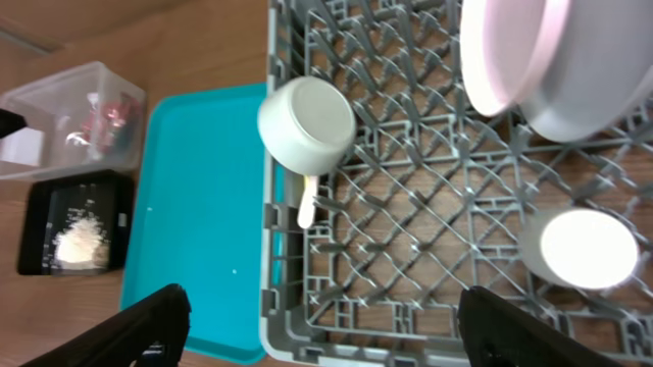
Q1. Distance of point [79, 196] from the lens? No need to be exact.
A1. 68cm, roughly.

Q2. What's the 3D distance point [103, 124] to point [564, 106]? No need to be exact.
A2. About 64cm.

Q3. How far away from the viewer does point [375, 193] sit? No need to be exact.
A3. It's about 43cm away.

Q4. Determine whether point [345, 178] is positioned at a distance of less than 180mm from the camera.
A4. no

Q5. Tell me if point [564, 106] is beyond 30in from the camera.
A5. no

